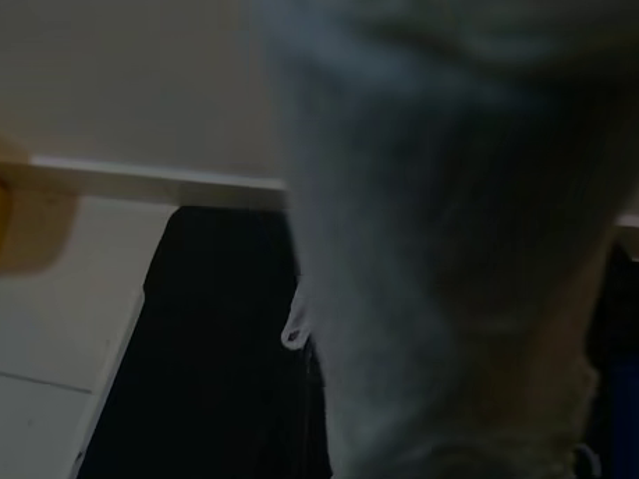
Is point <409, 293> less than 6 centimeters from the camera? Yes.
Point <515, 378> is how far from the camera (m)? Maybe 0.05 meters.
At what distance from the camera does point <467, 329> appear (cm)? I'd estimate 5 centimeters.
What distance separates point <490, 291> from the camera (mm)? I'd estimate 44 millimeters.
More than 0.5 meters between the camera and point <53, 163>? Yes.
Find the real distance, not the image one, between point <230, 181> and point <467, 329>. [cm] That's roughly 82 centimeters.
